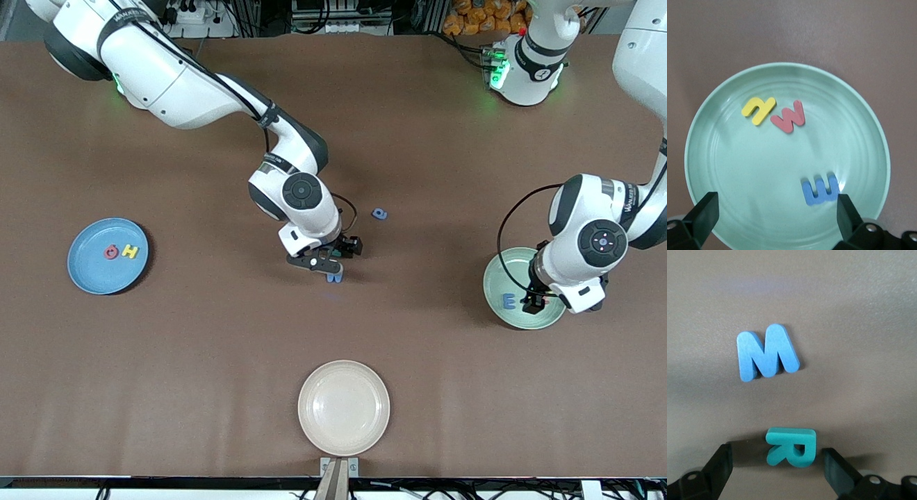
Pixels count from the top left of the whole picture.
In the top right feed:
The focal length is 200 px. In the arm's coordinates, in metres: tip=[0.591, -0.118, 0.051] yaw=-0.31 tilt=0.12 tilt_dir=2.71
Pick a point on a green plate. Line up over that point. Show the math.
Green plate: at (753, 172)
Spot straight below the gripper: (787, 181)
Offset right in the image: about -0.037 m
Offset up in the image: about 0.010 m
Image right, in the arm's axes = (cos(yaw), sin(yaw)) = (cos(-0.31), sin(-0.31)) = (0.952, -0.305)
Image up, in the arm's axes = (-sin(yaw), cos(yaw)) = (0.305, 0.952)
Move = offset right * image right + offset up * image up = -0.037 * (0.952, -0.305) + 0.010 * (0.305, 0.952) = (-0.032, 0.021) m
Target = tip + move = (0.591, -0.118) + (-0.032, 0.021) = (0.559, -0.097) m
Length of the move = sqrt((-0.032)^2 + 0.021^2) = 0.038 m
Lined up already (within 0.02 m)? 0.038 >= 0.02, so no
